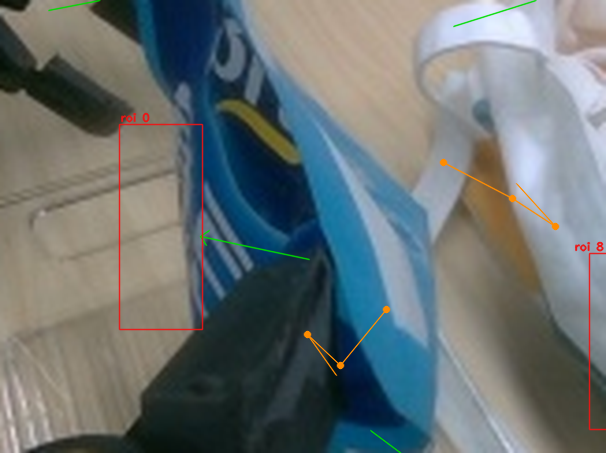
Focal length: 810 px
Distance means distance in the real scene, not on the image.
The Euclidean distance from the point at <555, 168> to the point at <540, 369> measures 94 millimeters.
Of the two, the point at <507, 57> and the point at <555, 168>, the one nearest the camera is the point at <555, 168>.
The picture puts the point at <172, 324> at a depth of 390 millimeters.
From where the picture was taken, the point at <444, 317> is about 372 millimeters away.
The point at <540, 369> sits 349 millimeters from the camera.
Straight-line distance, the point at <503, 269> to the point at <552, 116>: 85 millimeters.
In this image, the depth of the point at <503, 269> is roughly 385 millimeters.
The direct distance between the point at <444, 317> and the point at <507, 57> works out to 128 millimeters.
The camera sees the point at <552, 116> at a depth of 336 millimeters.
